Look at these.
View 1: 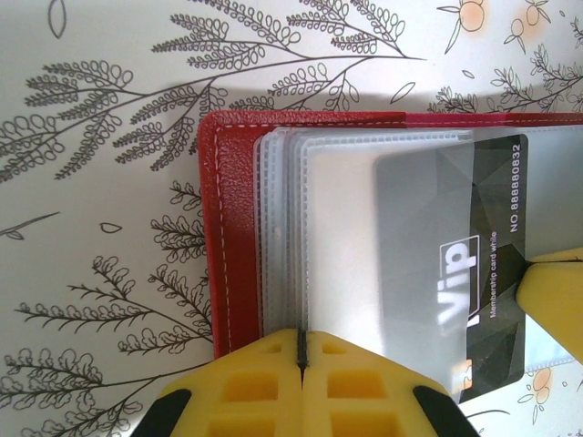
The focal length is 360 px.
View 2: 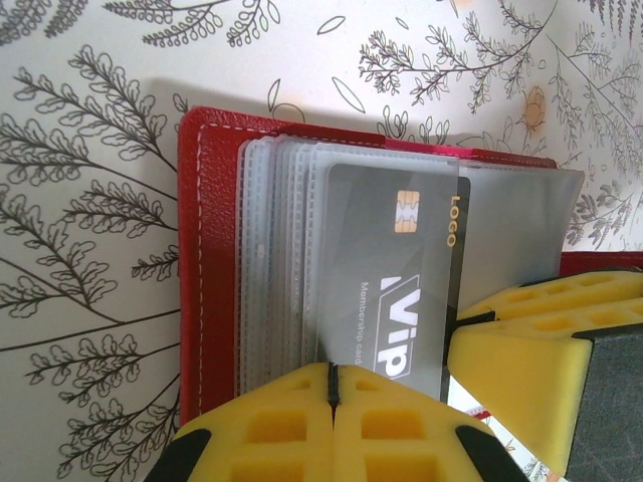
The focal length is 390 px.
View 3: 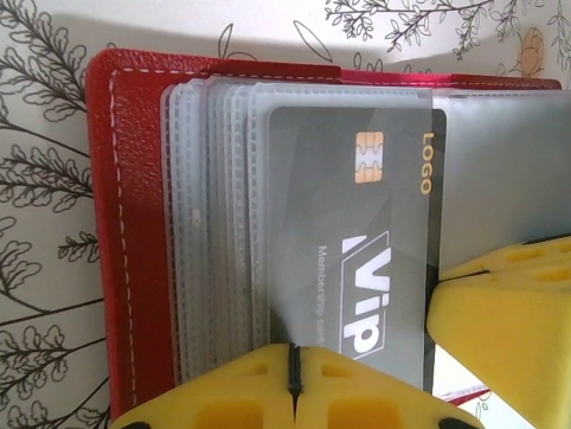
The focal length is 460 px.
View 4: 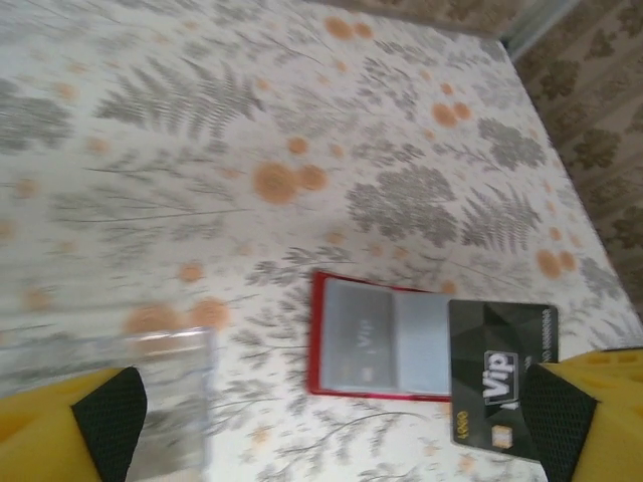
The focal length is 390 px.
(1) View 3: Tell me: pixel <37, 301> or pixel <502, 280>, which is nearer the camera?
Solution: Pixel <37, 301>
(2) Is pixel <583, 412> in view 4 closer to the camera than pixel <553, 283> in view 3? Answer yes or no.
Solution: Yes
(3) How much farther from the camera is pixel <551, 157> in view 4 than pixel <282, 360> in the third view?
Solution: 51.5 centimetres
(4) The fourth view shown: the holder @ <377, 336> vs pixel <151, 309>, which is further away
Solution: The holder @ <377, 336>
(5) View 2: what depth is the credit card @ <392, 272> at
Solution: 10.4 centimetres
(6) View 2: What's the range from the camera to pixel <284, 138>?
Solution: 8.6 centimetres
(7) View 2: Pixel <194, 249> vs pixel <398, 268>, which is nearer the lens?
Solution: Pixel <194, 249>
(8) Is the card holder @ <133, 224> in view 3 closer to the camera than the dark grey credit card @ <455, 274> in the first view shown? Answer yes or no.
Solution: Yes
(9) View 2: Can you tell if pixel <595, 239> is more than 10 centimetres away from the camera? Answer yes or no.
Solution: Yes
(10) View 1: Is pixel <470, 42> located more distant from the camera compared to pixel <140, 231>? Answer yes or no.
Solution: Yes
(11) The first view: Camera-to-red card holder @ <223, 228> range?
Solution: 8.4 centimetres
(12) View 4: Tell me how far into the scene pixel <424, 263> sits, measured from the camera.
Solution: 41.7 centimetres
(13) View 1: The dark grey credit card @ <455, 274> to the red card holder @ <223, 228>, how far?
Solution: 7.0 centimetres
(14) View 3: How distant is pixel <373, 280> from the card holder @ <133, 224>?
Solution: 5.5 centimetres
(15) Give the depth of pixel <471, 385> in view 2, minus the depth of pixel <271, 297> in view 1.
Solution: 2.7 centimetres
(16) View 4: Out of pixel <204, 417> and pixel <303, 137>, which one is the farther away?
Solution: Pixel <303, 137>
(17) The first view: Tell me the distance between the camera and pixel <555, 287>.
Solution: 10.5 centimetres
